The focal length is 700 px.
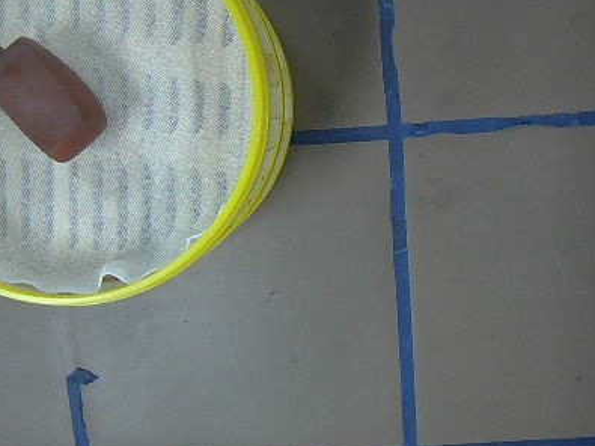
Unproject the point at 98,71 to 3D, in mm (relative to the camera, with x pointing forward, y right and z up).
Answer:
(399, -110, 84)

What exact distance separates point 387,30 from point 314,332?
215 millimetres

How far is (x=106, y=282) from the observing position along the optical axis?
409 mm

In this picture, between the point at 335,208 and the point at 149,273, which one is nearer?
the point at 149,273

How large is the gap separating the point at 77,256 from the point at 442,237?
0.235 m

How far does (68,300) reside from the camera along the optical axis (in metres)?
0.395

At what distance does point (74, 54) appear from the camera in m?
0.398

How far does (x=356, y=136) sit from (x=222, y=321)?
0.536 ft

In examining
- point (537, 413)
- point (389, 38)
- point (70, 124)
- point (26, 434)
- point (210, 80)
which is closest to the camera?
point (70, 124)

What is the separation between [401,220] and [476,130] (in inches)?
3.16

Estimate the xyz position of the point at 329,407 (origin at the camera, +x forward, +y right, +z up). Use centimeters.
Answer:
(51.2, 2.3, -13.4)

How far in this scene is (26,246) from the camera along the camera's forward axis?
420mm

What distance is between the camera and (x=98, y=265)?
416 millimetres

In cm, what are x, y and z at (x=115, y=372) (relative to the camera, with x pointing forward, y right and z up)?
(52.5, -13.2, -10.9)

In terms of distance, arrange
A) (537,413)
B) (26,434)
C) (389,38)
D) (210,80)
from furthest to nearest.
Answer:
(26,434) → (537,413) → (389,38) → (210,80)

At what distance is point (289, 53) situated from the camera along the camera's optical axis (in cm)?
46.9

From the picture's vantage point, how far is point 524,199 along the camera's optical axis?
1.541 feet

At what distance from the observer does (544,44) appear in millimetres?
450

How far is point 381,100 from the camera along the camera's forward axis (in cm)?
46.8

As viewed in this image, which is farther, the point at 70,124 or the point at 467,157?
the point at 467,157

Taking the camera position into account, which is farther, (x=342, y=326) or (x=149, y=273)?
(x=342, y=326)

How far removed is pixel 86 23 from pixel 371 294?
0.826ft

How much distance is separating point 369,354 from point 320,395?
4.8cm
